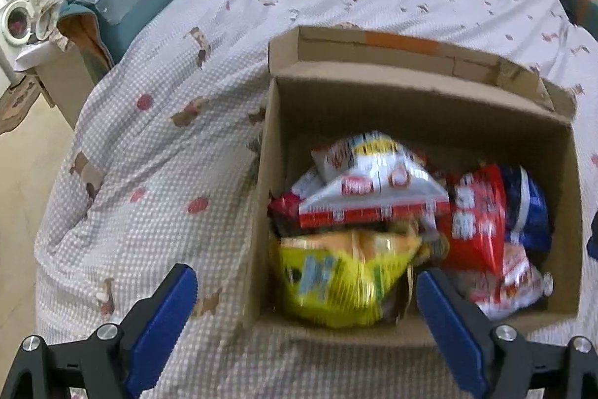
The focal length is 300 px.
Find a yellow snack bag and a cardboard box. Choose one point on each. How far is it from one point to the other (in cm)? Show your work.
Yellow snack bag: at (338, 276), depth ≈ 18.3 cm
Cardboard box: at (445, 98), depth ≈ 21.3 cm
Difference in the image plane ≈ 15.3 cm
Depth difference = 21.3 - 18.3 = 3.0 cm
Total distance = √(difference in the image plane² + depth difference²) = √(15.3² + 3.0²) = 15.6 cm
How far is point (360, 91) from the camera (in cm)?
22.3
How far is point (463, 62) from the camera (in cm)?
34.7
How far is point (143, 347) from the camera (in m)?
0.064
